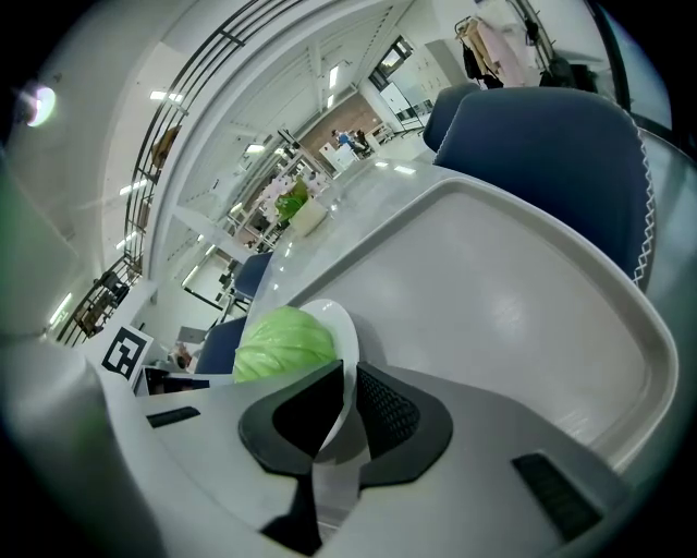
Tell me the distance from the camera to point [407, 220]. (Unit: centimetres) No need to be exact. Spell it out.
Answer:
Eighteen centimetres.
Distance of point [249, 237] from camera < 400 centimetres?
Answer:
Yes.
I want to know how far point [219, 289] is from point [407, 220]. (Unit: centimetres) No need to be exact. Spell it out.
Answer:
Seven hundred seventeen centimetres.
What's farther from the viewpoint: point [364, 378] or point [246, 287]?
Answer:
Point [246, 287].
What's the distance from my viewpoint to point [219, 289] in centimetres? No need to be exact. Spell it out.
Answer:
Five hundred thirty-two centimetres.
Relative to the camera, is point [370, 267] farther off than point [277, 279]?
Answer:
No.
